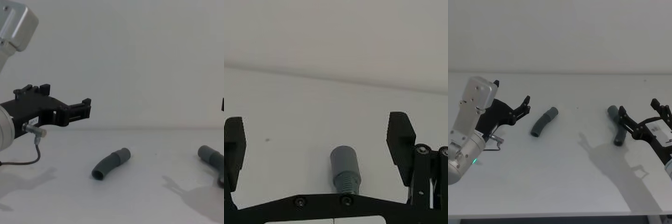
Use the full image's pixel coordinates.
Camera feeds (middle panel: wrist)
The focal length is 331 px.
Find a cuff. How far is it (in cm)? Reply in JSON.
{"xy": [344, 164], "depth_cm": 30.9}
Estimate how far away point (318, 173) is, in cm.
33.9
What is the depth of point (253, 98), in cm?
43.8
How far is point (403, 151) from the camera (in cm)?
15.3
